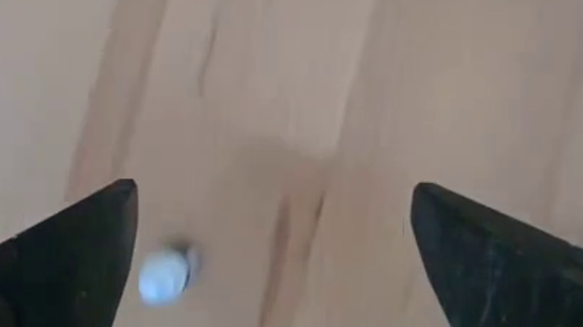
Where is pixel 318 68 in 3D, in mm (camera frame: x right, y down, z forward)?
(12, -44, 214)

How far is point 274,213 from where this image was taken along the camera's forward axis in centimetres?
21.3

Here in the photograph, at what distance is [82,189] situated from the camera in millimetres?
210

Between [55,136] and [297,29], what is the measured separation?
0.125 m

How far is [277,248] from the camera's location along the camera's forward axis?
213mm

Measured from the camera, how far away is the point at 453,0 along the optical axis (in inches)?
8.51

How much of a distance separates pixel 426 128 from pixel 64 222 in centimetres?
17.2

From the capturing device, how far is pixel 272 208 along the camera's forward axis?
21.3cm

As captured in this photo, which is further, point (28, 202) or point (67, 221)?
point (28, 202)

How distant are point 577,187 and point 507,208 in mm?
31

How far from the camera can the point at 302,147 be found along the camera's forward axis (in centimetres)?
21.4

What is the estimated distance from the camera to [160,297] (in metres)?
0.182

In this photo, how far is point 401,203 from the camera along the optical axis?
216mm

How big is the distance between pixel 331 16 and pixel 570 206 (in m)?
0.132

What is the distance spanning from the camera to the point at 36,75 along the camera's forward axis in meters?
0.209

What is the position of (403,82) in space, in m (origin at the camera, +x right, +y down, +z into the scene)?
(0.049, -0.037, 0.215)

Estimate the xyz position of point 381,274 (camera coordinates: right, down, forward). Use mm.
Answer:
(38, 48, 215)

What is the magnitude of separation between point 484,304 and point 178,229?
150 mm

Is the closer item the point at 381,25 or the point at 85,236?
the point at 85,236

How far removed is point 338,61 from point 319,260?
0.294ft

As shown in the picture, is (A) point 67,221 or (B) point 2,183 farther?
(B) point 2,183
